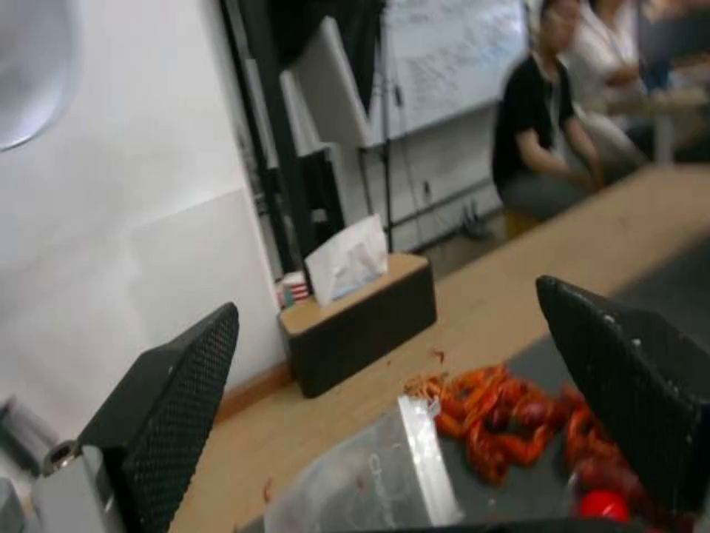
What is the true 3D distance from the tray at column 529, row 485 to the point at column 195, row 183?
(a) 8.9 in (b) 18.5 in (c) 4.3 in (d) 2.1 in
b
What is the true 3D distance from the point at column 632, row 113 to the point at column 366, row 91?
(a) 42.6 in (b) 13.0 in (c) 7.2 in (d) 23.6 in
a
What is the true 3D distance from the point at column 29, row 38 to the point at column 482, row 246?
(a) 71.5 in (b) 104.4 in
b
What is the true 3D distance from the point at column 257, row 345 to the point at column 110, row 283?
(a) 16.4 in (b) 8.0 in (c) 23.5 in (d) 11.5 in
b
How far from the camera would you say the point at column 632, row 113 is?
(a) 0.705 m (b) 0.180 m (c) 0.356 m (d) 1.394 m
d
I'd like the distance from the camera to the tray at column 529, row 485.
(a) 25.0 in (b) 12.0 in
b
